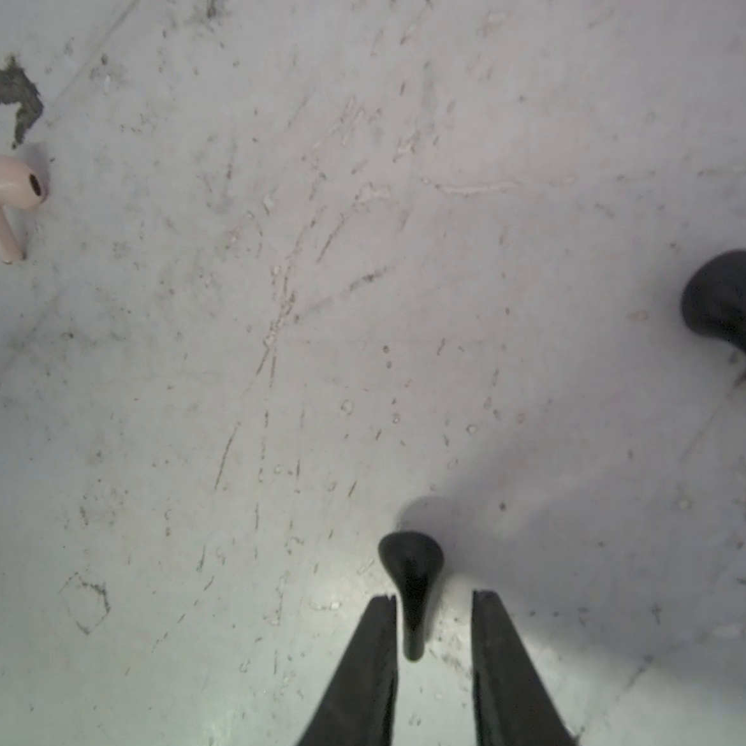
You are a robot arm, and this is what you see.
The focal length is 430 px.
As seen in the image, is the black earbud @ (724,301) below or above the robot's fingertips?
Above.

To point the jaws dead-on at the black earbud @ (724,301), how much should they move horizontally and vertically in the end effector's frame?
55 millimetres right; 63 millimetres up.

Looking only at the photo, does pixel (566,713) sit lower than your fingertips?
Yes.

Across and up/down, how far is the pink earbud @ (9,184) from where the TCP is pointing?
138 millimetres left; 77 millimetres up.

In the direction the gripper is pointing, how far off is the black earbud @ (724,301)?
~16 millimetres.

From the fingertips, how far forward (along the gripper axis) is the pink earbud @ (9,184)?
~87 millimetres.

